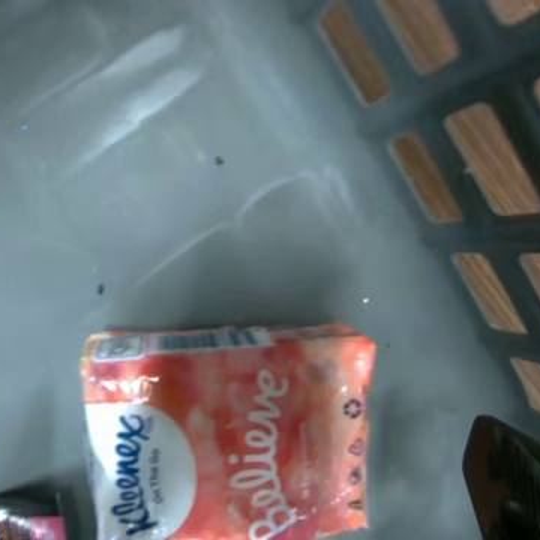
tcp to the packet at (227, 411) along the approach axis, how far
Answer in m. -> 0.019 meters forward.
